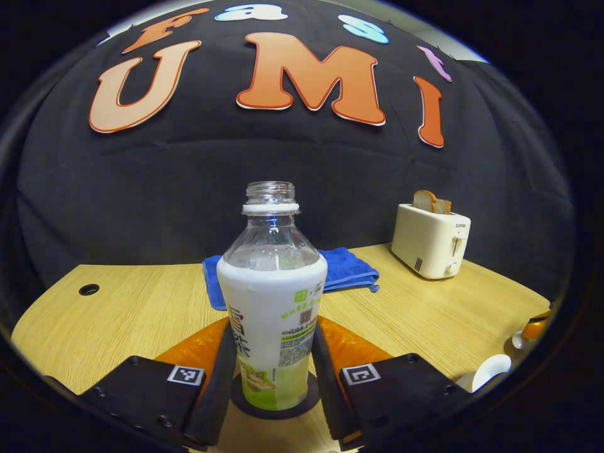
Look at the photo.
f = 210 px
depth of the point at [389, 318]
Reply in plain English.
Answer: That's 27.2 centimeters.
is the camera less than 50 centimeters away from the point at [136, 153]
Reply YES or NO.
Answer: YES
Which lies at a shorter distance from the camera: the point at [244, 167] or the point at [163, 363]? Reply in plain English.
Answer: The point at [163, 363], by the look of it.
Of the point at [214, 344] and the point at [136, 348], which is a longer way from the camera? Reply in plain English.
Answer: The farther one is the point at [136, 348].
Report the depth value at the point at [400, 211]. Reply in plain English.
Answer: Estimated at 51.8 centimeters.
